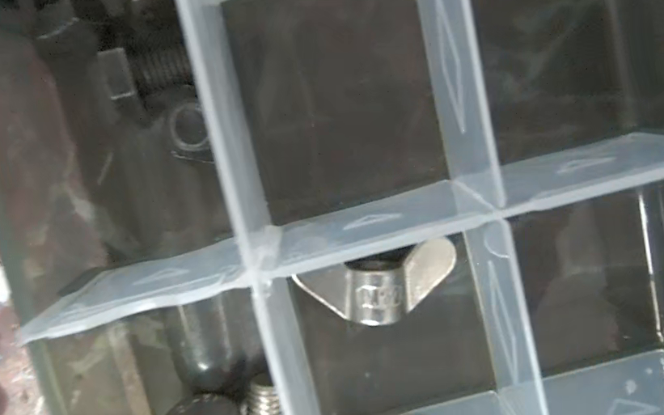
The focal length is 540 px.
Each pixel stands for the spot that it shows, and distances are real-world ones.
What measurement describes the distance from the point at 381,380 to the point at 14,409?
0.133m

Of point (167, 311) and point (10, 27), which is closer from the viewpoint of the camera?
point (10, 27)

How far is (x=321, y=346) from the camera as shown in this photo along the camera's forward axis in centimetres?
19.7

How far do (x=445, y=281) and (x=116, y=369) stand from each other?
11.7cm

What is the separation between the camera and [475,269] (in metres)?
0.191

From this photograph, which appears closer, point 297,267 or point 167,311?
point 297,267

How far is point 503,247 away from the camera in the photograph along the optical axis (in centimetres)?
13.6

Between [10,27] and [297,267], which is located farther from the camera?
[10,27]

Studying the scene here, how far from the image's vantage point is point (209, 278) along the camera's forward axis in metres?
0.141

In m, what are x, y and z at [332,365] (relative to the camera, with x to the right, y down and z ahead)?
(0.000, 0.052, 0.198)

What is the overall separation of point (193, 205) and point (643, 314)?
0.162m

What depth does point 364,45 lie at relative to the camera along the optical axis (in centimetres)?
17.9

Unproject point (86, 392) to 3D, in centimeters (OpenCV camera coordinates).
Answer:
(-7.3, 5.2, 16.5)

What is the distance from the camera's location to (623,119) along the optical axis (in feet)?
0.609

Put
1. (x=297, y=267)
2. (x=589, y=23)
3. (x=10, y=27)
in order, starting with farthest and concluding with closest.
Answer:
(x=589, y=23), (x=10, y=27), (x=297, y=267)

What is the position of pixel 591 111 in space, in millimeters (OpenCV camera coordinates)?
(88, -31, 186)

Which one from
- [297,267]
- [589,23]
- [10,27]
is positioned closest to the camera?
[297,267]

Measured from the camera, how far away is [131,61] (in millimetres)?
161

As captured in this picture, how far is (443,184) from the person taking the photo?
18.3 centimetres

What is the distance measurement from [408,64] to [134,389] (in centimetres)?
14.2

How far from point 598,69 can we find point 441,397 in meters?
0.120

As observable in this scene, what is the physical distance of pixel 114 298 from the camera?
5.77 inches
